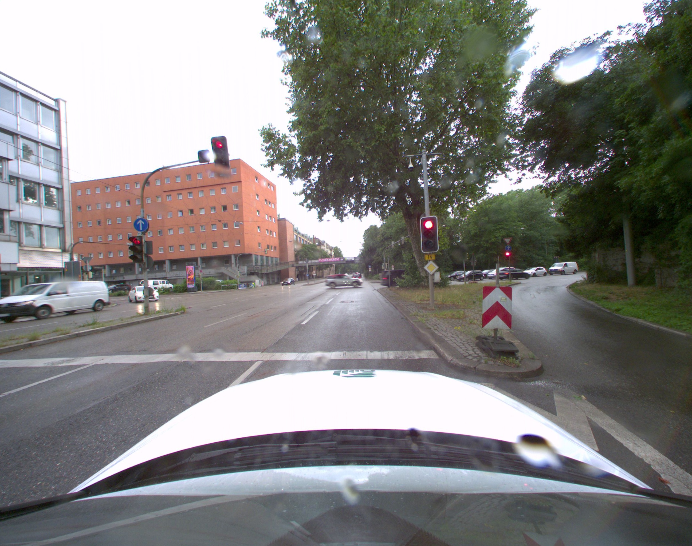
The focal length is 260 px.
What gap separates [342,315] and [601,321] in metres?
8.31

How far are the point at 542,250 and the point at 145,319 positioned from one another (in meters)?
69.5

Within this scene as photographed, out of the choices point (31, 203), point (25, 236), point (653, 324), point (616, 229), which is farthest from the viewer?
point (31, 203)

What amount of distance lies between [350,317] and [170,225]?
217 ft

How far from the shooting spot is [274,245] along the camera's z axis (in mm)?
70796

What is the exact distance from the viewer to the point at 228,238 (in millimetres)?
56904

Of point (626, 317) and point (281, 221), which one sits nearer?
point (626, 317)

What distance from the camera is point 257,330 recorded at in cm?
717

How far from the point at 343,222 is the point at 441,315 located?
19237 millimetres

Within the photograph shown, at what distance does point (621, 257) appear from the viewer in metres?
17.7

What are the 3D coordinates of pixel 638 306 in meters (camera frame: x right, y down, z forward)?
(10.84, 1.32, 9.75)

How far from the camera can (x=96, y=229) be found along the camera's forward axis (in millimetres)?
62666

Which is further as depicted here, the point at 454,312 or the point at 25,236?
the point at 25,236

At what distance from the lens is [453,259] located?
63293 millimetres

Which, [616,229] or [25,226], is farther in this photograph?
[25,226]

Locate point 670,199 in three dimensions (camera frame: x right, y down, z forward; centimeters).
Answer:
(815, -181, 660)

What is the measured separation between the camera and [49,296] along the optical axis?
45.0 ft

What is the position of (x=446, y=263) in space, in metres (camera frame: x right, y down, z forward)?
(22.55, -1.84, 60.99)

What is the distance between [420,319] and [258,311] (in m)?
7.42

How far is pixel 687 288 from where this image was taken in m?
9.46

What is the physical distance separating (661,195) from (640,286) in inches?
415

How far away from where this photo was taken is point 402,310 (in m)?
9.48

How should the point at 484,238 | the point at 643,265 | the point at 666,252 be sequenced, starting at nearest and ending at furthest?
the point at 666,252 → the point at 643,265 → the point at 484,238
